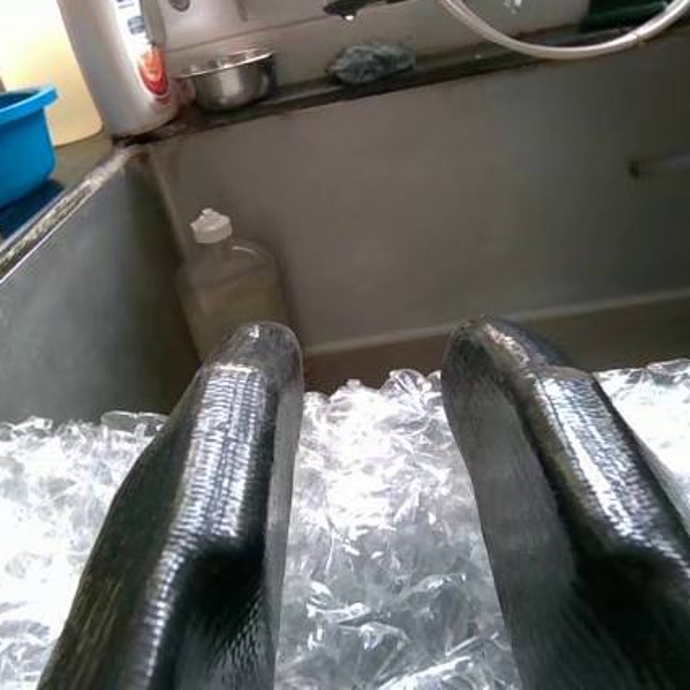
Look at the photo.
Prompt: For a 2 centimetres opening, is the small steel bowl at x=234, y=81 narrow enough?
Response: no

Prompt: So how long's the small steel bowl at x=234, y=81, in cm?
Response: 6.7

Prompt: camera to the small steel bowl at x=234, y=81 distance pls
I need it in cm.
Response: 49.8

